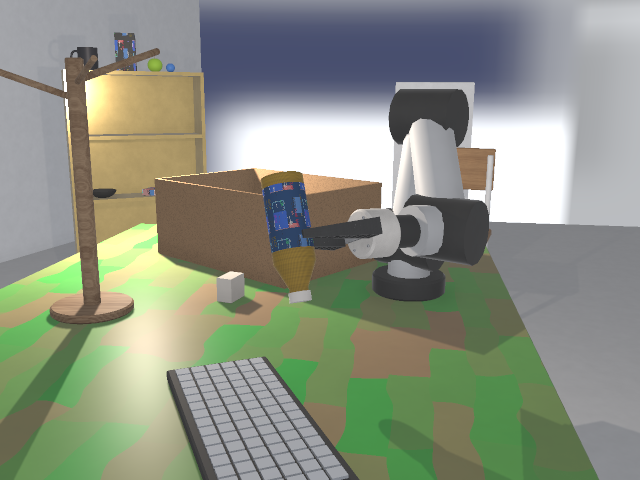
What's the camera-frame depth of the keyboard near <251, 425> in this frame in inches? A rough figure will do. 26in.
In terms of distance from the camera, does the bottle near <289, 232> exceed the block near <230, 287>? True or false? False.
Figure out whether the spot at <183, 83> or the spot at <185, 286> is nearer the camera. The spot at <185, 286>.
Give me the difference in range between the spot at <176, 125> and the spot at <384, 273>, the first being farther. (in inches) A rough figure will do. 81in.
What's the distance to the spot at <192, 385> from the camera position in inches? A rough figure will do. 29in.
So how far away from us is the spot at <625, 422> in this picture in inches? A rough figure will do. 86in.
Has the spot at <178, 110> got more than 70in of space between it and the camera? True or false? True.
